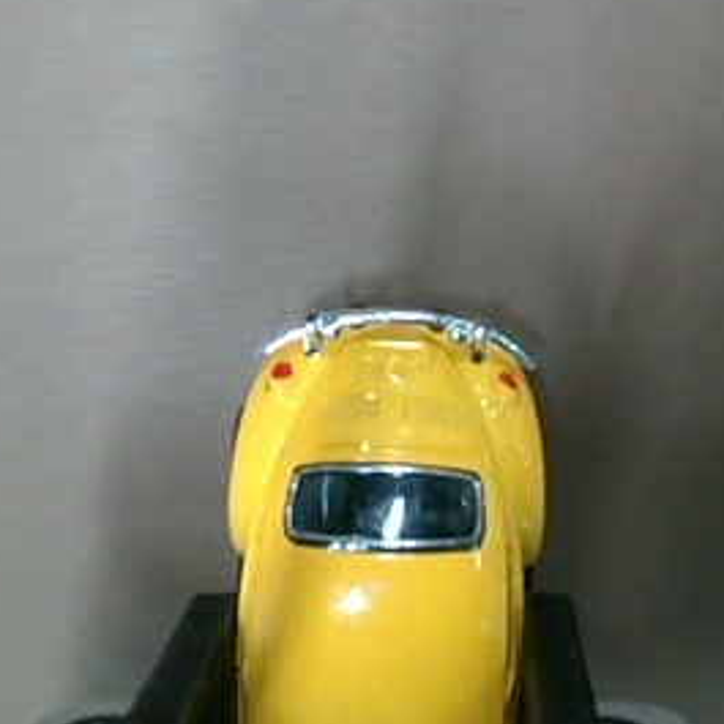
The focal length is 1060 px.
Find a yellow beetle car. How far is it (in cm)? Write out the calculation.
Position in the image: (386, 468)
Endpoints: (238, 601), (522, 609)
Span in pixels = sqrt((522 - 238)^2 + (609 - 601)^2) = 284 px
Physical span: about 3.9 cm
Distance from the camera = focal length * physical span / span in pixels = 1060 * 3.9 / 284 = 14.6 cm
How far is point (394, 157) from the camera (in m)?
0.171
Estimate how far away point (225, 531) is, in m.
0.175
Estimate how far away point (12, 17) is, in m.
0.167
